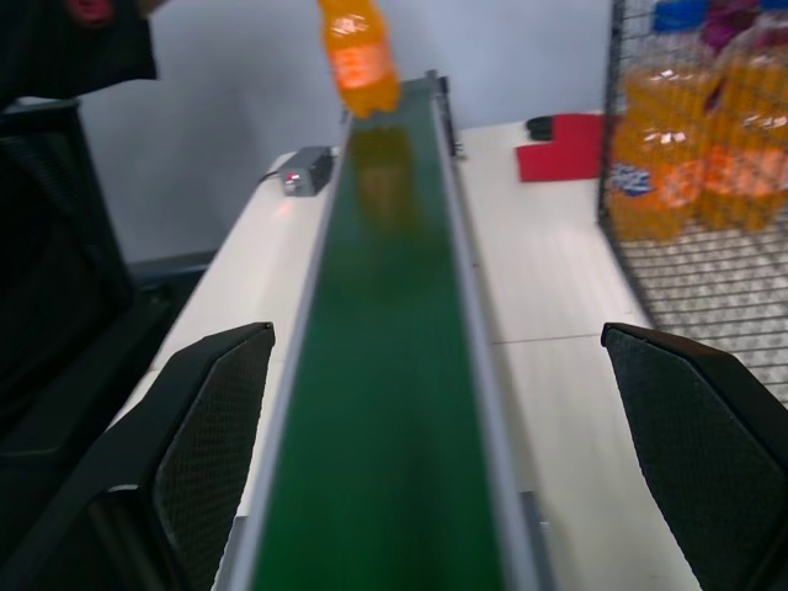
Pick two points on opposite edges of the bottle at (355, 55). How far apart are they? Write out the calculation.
Real size ≈ 6.1 cm
Edge pixels: (329, 62), (389, 47)
Size in the image = sqrt((389 - 329)^2 + (62 - 47)^2) = 62 px
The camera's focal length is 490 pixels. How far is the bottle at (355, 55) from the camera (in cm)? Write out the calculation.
Depth = focal length * real size / size in the image = 490 * 6.1 / 62 = 48.2 cm
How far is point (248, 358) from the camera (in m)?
0.088
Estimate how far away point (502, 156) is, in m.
0.530
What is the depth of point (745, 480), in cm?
6.2
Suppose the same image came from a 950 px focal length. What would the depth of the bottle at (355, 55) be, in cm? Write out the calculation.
Depth = focal length * real size / size in the image = 950 * 6.1 / 62 = 93.5 cm
